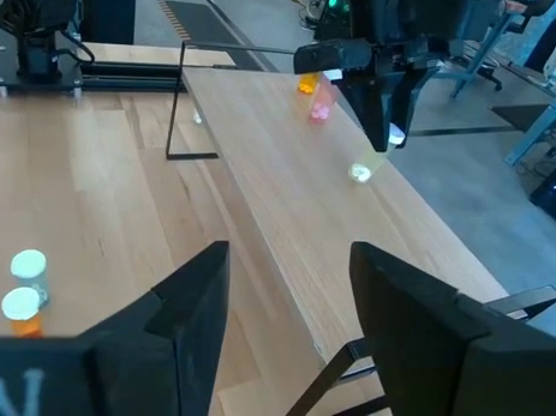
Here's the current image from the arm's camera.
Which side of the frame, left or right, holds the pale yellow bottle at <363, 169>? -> Right
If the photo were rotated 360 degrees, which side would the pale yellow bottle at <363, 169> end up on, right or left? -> Right
